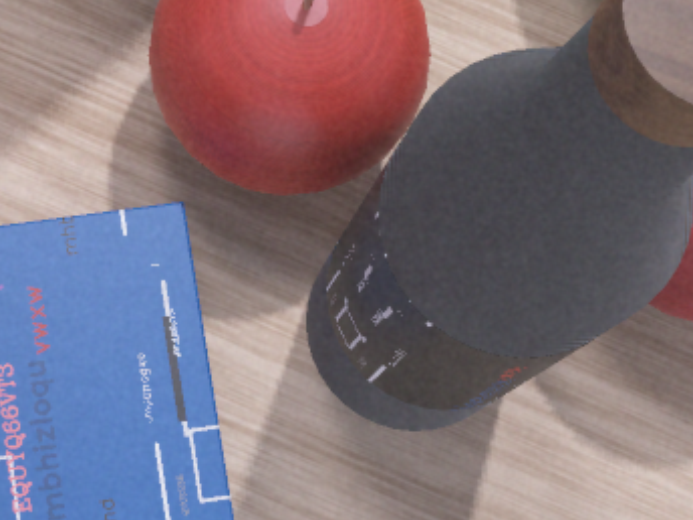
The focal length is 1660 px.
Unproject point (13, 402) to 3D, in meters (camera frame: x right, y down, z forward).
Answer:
(-0.085, 0.036, 0.421)

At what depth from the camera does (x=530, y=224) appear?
0.999ft

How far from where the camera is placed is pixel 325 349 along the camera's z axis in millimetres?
444

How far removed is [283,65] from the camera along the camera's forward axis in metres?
0.41

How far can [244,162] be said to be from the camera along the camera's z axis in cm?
42.7

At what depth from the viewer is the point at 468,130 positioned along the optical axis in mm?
314

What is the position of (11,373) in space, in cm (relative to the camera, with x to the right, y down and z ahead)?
(-8.6, 2.9, 42.2)

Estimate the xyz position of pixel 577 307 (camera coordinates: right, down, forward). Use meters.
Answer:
(0.044, 0.009, 0.322)

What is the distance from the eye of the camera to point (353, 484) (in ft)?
1.50

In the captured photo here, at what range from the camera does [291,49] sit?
16.21 inches

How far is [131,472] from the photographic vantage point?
0.42 m

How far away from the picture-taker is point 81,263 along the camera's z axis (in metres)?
0.43
